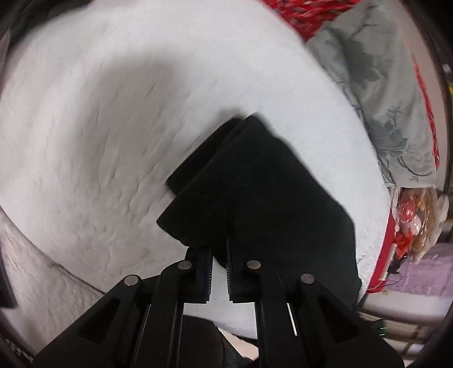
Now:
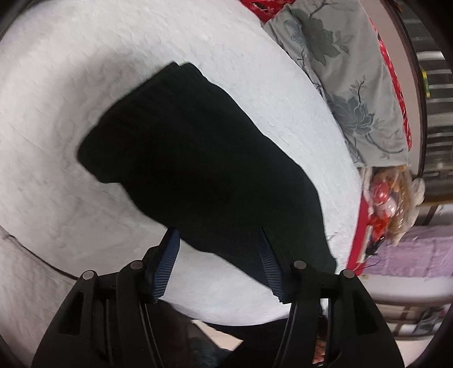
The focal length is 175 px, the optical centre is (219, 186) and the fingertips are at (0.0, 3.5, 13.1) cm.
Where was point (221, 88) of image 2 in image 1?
[282, 138]
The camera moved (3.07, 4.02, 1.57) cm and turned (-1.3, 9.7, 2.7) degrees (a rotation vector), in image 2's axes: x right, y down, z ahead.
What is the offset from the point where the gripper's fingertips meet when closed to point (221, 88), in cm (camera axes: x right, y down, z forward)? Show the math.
In image 1: (282, 138)
Lens distortion: too large to triangulate
Depth by eye ≈ 15.2 cm
Right of the camera ≈ 0.2 cm
Down from the camera ≈ -9.5 cm
Offset = (right, down, depth) - fingertips = (0.2, -9.5, 15.2) - (0.0, 3.5, 13.1) = (0.2, -13.0, 2.1) cm
Would closing now pinch that exact spot? no
